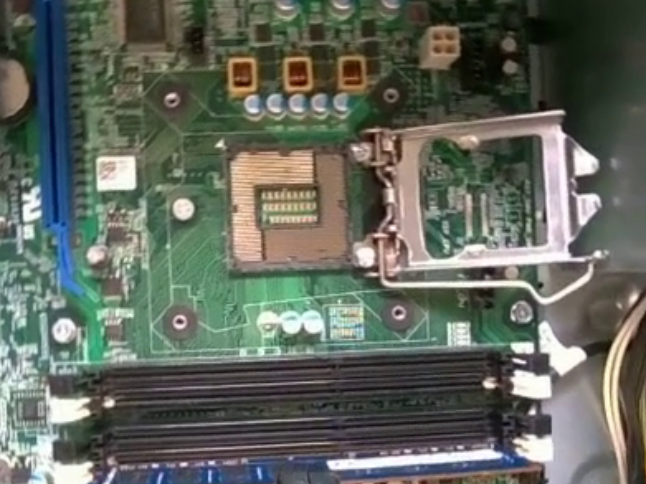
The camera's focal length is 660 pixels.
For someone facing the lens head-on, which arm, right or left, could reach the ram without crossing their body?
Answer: Right
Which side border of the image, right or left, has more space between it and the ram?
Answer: Right
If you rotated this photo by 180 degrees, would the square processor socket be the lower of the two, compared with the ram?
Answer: Yes
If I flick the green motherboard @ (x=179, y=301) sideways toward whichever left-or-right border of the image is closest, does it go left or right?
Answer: Left
